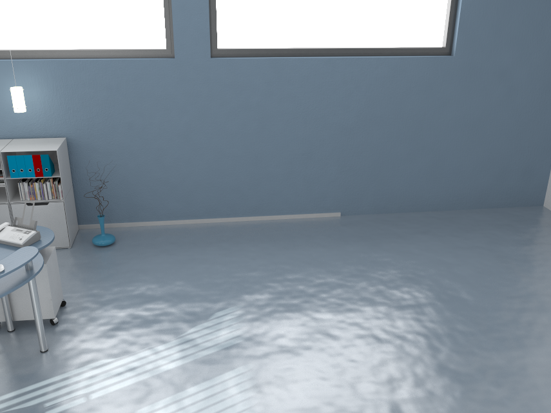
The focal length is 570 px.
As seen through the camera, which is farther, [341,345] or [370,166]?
[370,166]

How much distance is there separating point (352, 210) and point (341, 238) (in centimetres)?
75

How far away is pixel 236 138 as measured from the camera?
6.86 m

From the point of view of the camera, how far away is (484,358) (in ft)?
15.2

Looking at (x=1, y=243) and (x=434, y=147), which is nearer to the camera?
(x=1, y=243)

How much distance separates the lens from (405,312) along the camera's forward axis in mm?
5260

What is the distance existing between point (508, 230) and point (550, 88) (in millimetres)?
1880

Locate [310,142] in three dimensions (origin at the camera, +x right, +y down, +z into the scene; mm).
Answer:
(434, -788, 7017)

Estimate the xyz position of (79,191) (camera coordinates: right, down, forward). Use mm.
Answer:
(-2330, -176, 6809)

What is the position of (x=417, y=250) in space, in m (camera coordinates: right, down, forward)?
(1.61, 0.51, 6.49)

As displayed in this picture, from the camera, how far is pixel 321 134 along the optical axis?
23.0 ft

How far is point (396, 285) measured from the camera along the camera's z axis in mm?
5745

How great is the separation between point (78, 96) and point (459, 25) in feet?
14.6

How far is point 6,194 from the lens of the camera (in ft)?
21.0

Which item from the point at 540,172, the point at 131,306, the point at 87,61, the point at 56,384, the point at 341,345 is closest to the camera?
the point at 56,384

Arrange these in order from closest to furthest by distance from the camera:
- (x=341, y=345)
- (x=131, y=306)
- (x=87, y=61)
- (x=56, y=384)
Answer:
(x=56, y=384) → (x=341, y=345) → (x=131, y=306) → (x=87, y=61)

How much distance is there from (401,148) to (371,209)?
2.89 feet

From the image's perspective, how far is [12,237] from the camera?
4763mm

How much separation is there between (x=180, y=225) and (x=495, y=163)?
4162 millimetres

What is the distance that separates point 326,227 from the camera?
7.08 metres

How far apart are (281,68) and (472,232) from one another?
3.04 meters

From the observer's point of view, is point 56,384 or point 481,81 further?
point 481,81

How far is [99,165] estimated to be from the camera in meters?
6.73
